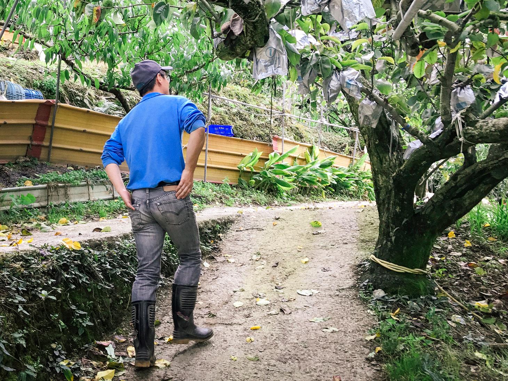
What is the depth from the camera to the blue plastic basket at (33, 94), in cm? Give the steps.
Edges: (24, 94), (42, 94)
Physical span across the view ≈ 33.0 cm
Span in the image = 42 - 24 = 18 px
Focal length ≈ 440 px
Depth = focal length * physical span / span in the image = 440 * 33.0 / 18 = 806.7 cm
